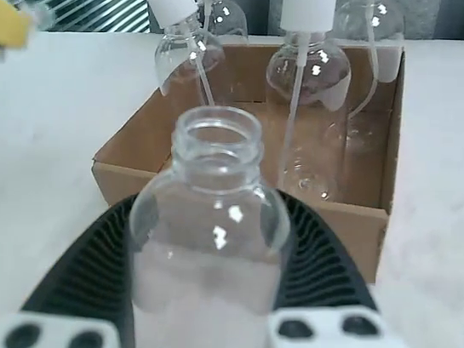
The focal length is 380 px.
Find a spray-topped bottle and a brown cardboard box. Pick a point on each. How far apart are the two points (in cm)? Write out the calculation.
Spray-topped bottle: at (309, 73), depth ≈ 17.3 cm
Brown cardboard box: at (135, 154), depth ≈ 25.4 cm
Offset in the image plane ≈ 10.2 cm
Depth offset = 25.4 − 17.3 = 8.1 cm
Distance = √(offset in the image plane² + depth offset²) = √(10.2² + 8.1²) = 13.0 cm
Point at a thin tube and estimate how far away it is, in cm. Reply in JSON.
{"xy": [303, 37], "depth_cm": 16.4}
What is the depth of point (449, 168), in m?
0.266
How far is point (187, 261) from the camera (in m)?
0.111
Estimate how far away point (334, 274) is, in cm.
9.5
